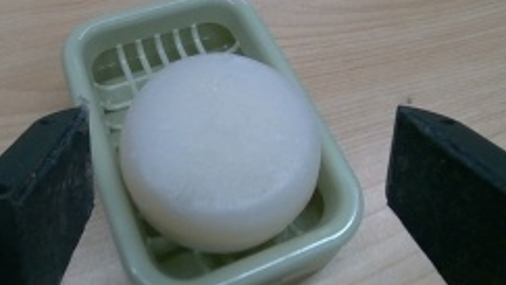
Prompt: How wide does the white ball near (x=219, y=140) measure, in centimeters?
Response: 6.2 cm.

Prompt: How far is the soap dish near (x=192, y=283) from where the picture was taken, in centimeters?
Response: 13.6 cm.

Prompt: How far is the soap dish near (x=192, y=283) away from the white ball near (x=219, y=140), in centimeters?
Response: 4.4 cm.

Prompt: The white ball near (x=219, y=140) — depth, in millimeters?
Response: 136 mm.

